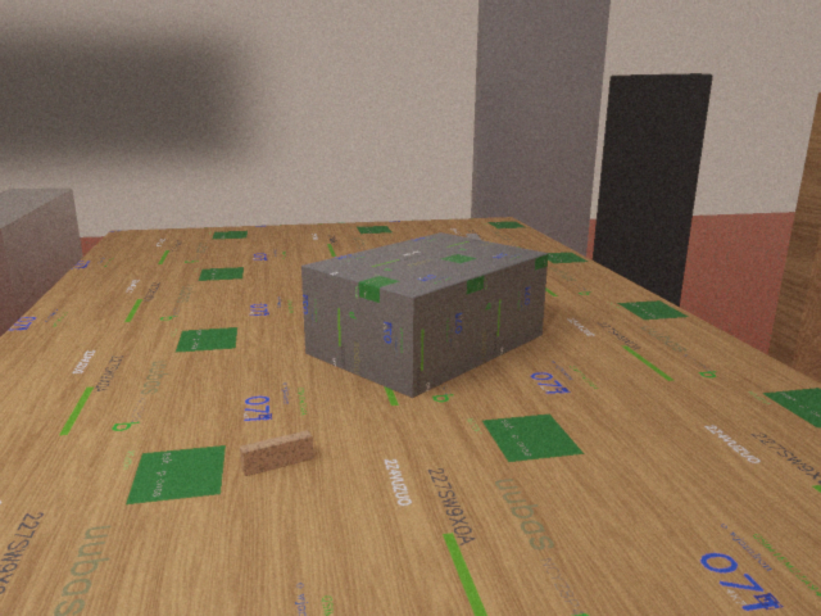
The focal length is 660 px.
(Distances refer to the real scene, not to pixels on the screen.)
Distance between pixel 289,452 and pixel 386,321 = 159 millimetres
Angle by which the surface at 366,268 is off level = 0°
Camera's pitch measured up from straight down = 71°
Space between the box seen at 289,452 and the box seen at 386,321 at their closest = 123 millimetres
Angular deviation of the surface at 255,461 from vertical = 0°
